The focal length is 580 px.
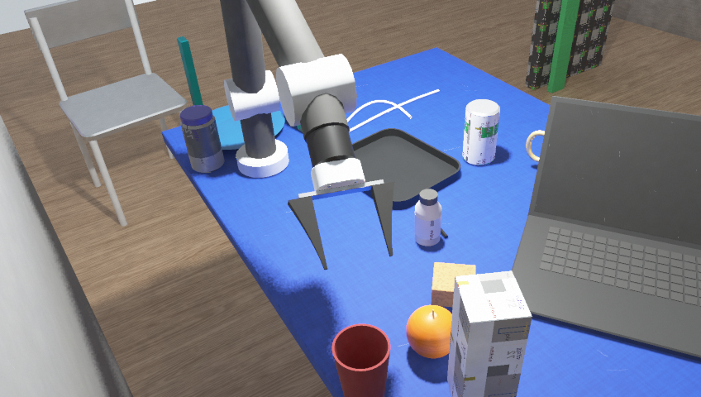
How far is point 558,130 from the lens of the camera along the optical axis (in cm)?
100.0

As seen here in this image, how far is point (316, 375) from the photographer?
186.1 cm

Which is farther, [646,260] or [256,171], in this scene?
[256,171]

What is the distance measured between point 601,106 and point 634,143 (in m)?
0.081

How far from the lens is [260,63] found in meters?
1.071

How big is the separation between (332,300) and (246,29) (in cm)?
48.6

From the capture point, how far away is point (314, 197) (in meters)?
0.741

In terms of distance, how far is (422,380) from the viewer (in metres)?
0.790

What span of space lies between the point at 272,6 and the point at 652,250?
0.712 m

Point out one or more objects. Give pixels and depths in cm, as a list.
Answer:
- cup [362,355]: 75.7 cm
- tray [404,165]: 120.4 cm
- can [480,131]: 113.9 cm

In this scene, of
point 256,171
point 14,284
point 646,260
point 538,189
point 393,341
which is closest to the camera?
point 14,284

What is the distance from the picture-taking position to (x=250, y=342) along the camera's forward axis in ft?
6.503

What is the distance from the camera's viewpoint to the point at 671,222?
3.132ft

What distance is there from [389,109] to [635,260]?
0.662 meters

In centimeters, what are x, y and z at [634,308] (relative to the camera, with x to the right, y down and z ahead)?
(41.8, 16.2, 85.5)

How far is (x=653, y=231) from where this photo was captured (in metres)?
0.967

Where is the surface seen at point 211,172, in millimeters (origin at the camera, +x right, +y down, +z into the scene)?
(-294, -55, 1227)
